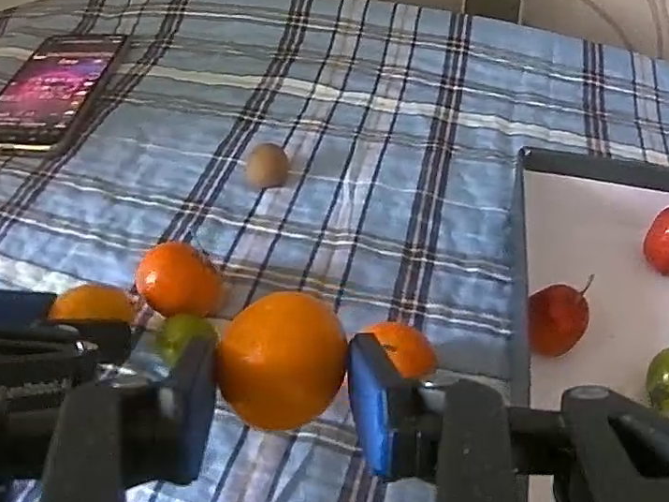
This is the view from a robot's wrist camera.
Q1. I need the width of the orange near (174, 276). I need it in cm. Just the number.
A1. 4.0

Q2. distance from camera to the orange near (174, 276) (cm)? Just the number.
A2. 30.5

